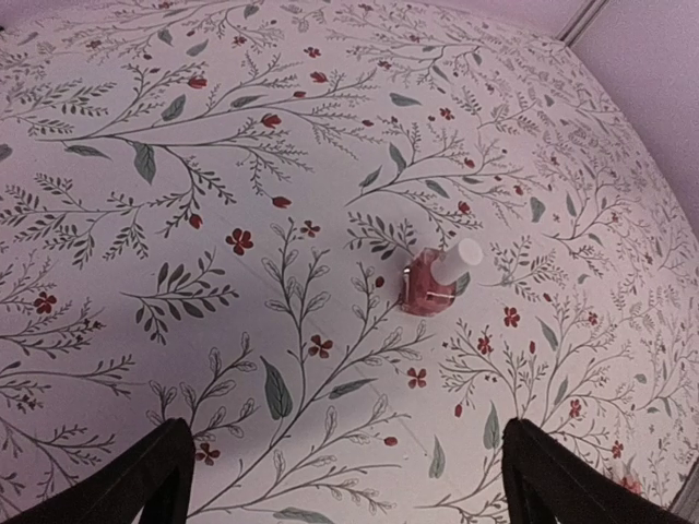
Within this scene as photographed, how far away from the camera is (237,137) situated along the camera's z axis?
251 mm

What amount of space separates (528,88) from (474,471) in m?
0.451

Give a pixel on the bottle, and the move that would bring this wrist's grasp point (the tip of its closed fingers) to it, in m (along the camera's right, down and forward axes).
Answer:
[428,284], offset (0.047, -0.036, 0.117)

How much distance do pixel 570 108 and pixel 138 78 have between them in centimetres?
53.9

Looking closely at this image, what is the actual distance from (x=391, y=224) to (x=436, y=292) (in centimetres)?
6.7

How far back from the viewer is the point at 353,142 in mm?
280

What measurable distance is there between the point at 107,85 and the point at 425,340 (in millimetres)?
311

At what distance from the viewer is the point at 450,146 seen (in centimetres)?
31.2

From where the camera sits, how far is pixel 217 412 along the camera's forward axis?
0.176 metres

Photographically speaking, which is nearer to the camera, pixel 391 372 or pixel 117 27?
pixel 391 372

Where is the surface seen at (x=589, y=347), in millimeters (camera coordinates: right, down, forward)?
(209, 78, 268)

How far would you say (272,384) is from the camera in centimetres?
19.1

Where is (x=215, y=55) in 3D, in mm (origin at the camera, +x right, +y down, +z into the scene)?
(-115, -179, 283)

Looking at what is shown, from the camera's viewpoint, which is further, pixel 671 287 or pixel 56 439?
pixel 671 287

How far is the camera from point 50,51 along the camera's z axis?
23.7 centimetres

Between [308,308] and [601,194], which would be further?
[601,194]

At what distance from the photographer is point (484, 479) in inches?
7.80

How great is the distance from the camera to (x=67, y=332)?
6.52 inches
